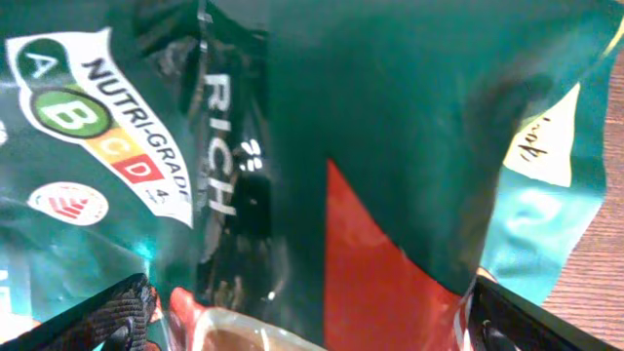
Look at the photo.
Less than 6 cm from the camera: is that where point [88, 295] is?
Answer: No.
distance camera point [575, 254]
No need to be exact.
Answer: 16 cm.
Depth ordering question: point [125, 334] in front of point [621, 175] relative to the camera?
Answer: Yes.
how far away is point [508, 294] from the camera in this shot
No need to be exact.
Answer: 8 cm.
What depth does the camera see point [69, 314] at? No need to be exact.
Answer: 7 cm.
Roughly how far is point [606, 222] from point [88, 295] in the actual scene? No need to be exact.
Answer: 22 cm.
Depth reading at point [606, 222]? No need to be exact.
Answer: 15 cm.
